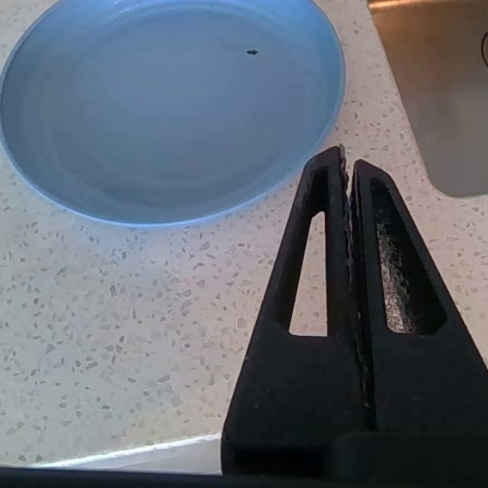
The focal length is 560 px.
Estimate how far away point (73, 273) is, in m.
0.30
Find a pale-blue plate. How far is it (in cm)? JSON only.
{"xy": [171, 86], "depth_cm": 35.3}
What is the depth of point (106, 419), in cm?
26.2
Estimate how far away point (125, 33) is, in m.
0.37
